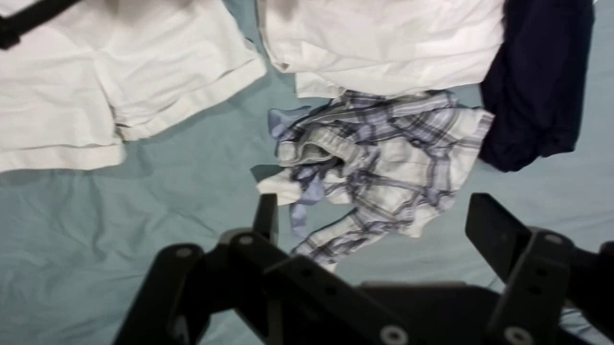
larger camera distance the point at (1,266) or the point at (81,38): The point at (1,266).
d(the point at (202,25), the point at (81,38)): 15.7 cm.
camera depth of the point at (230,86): 52.1 cm.
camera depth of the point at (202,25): 48.1 cm.
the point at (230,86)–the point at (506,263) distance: 46.4 cm.
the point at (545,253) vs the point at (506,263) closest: The point at (545,253).
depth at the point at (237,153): 59.9 cm.
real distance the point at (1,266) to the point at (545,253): 86.4 cm.
